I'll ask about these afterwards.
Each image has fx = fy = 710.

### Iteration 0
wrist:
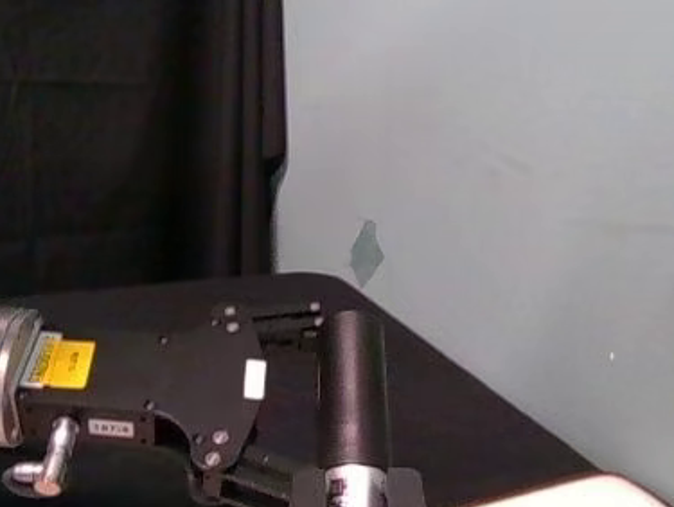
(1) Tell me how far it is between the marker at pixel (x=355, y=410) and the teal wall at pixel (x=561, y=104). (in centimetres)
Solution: Roughly 40.4 cm
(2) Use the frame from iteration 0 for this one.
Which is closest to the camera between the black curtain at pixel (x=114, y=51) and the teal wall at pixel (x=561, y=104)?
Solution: The teal wall
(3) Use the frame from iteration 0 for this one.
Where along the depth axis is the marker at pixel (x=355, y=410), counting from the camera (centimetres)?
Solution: Roughly 16.7 cm

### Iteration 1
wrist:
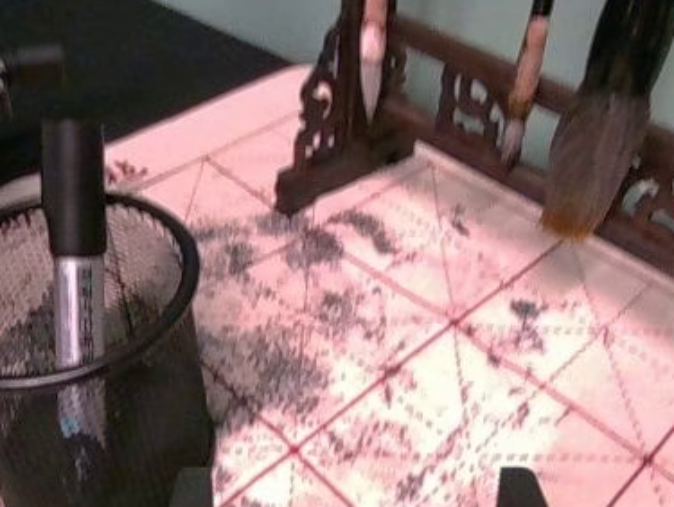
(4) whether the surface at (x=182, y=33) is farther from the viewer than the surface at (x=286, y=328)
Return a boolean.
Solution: True

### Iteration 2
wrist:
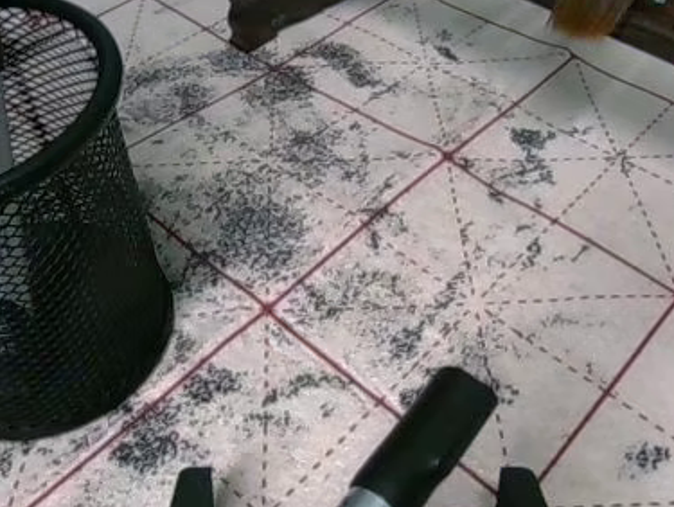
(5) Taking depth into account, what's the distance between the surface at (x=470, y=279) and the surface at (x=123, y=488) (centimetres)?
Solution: Roughly 13.2 cm
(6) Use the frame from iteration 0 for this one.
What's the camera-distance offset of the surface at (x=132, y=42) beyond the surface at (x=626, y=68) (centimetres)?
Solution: Roughly 41.7 cm
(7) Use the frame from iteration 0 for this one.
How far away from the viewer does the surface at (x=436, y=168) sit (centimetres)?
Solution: Roughly 65.3 cm
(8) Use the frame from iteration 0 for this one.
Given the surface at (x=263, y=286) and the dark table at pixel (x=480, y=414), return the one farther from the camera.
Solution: The surface at (x=263, y=286)
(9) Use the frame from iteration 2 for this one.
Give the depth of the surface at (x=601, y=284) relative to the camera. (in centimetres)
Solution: Roughly 24.8 cm
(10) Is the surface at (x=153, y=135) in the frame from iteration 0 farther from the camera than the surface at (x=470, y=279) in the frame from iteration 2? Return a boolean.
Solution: True
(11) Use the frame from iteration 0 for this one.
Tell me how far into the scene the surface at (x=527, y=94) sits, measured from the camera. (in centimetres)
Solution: Roughly 54.1 cm
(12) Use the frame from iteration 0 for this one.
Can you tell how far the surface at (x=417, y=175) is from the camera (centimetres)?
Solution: Roughly 68.1 cm
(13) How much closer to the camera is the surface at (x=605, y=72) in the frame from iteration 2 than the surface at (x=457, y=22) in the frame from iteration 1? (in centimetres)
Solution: 12.0 cm
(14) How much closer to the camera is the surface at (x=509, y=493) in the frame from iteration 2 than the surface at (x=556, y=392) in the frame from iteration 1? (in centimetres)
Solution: 15.6 cm
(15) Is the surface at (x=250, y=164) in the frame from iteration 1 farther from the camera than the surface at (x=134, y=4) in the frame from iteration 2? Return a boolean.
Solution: True
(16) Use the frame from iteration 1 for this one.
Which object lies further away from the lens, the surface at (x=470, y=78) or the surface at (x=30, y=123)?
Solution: The surface at (x=30, y=123)
